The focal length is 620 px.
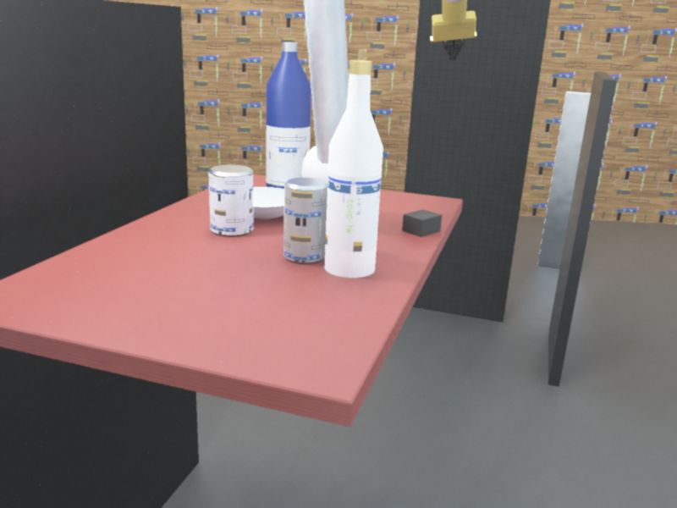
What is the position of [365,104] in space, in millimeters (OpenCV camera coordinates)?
(36, -204, 852)

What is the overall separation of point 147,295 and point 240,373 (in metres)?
0.241

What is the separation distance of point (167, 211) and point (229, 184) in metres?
0.220

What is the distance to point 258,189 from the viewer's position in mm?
1246

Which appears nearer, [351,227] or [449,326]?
[351,227]

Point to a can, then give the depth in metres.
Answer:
(305, 220), 0.927 metres

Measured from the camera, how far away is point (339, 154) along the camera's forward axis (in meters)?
0.858

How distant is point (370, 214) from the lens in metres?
0.888

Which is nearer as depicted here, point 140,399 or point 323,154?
point 323,154

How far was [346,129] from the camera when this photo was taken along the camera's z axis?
85.4 cm

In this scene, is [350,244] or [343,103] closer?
[350,244]

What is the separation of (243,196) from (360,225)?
0.828ft

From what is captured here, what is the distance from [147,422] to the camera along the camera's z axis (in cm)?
156.7

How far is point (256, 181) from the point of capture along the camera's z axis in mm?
1441

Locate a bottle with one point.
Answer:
(354, 183)

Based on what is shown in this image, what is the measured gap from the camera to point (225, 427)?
2.049 m

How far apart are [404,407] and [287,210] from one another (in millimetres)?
1436

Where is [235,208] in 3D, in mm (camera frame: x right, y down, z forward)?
(-172, -76, 1042)

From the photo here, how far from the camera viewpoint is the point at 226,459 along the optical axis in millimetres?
1898
